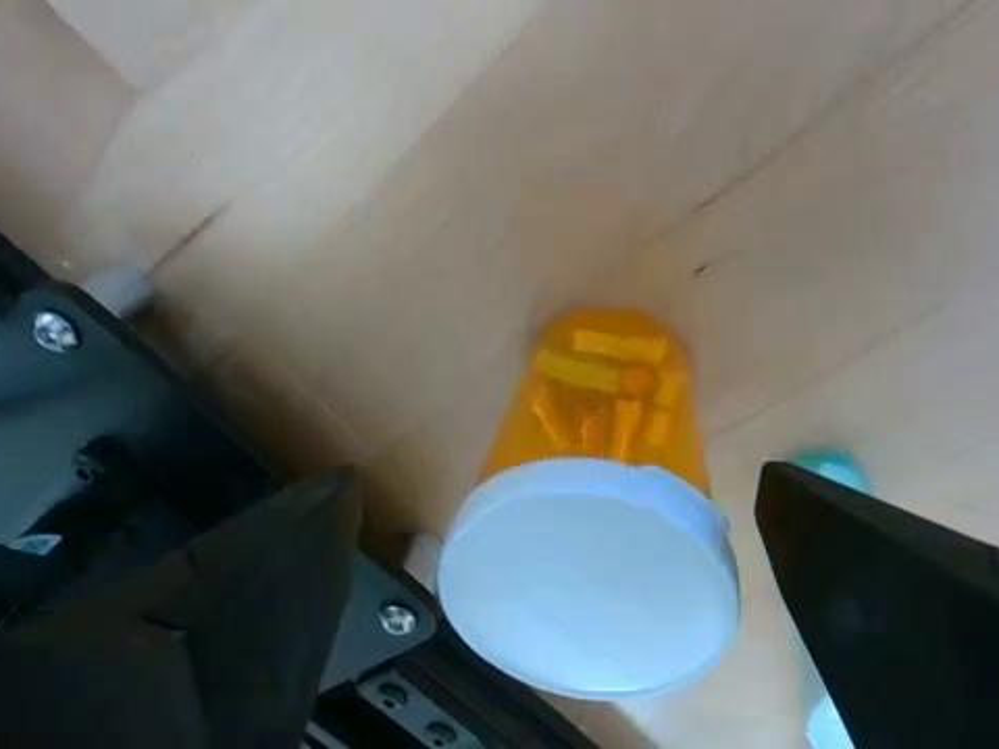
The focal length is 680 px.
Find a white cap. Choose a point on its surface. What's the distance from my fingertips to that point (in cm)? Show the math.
Where the fingertips would meet: at (555, 500), depth ≈ 11.0 cm
White cap: at (585, 575), depth ≈ 10.2 cm
Forward = object depth - fingertip depth = 10.2 - 11.0 = -0.8 cm
Right of the fingertips ≈ 0.4 cm
Down from the fingertips ≈ 1.0 cm
Distance = sqrt(forward^2 + right^2 + down^2) = sqrt((-0.8)^2 + 0.4^2 + 1.0^2) = 1.3 cm
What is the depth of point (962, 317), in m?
0.133
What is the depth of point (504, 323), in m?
0.155
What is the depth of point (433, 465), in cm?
18.1
